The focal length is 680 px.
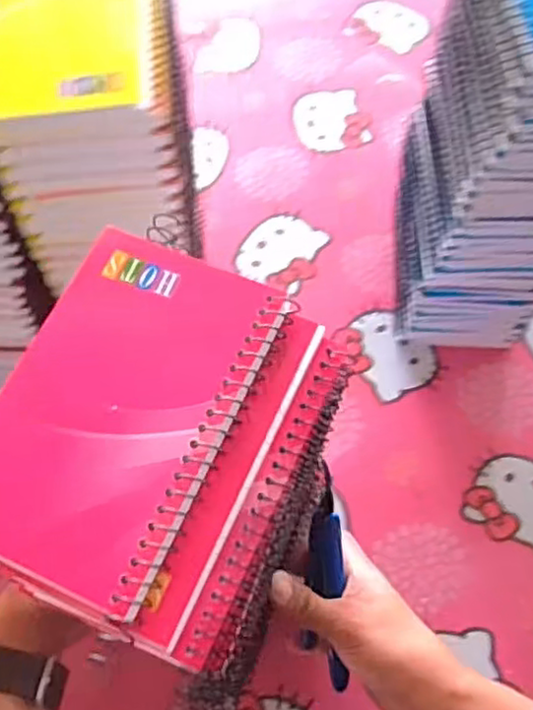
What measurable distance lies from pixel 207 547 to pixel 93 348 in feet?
0.280

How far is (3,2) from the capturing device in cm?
33.5

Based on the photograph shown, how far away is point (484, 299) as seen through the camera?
501mm

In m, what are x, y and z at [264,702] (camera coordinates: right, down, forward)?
(-0.002, 0.239, 0.454)

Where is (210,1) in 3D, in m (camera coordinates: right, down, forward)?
(-0.063, -0.382, 0.757)

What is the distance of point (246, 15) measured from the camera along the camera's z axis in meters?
0.750

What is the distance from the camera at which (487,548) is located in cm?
50.2

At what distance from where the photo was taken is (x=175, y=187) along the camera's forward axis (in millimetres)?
364

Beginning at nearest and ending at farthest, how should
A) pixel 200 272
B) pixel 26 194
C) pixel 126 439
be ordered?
1. pixel 126 439
2. pixel 200 272
3. pixel 26 194

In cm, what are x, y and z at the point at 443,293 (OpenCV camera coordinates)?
(12.5, -4.2, 49.4)

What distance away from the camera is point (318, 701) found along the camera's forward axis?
1.490 feet

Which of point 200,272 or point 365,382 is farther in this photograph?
point 365,382

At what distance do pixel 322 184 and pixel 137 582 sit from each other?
497 mm

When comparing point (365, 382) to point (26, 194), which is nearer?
point (26, 194)

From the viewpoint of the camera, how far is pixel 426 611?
48.1 centimetres

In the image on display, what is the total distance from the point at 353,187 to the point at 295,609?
16.11 inches

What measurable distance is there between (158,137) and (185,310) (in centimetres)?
11.7

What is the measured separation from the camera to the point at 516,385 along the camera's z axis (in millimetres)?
555

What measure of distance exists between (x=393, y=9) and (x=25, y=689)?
720mm

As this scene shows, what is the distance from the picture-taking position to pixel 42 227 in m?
0.379

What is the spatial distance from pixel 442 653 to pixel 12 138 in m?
0.337

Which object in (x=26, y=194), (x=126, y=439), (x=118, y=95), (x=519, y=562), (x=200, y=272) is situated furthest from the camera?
(x=519, y=562)

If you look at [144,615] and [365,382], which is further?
[365,382]
